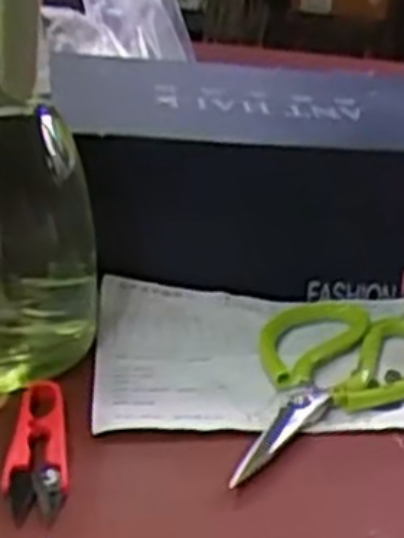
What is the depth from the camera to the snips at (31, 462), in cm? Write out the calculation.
Edges: (46, 381), (46, 523)
Real size across the line of sight ≈ 6.4 cm
Size in pixels = 523 − 381 = 142 px
Focal length ≈ 1040 px
Depth = focal length × real size ÷ size in pixels = 1040 × 6.4 ÷ 142 = 46.9 cm
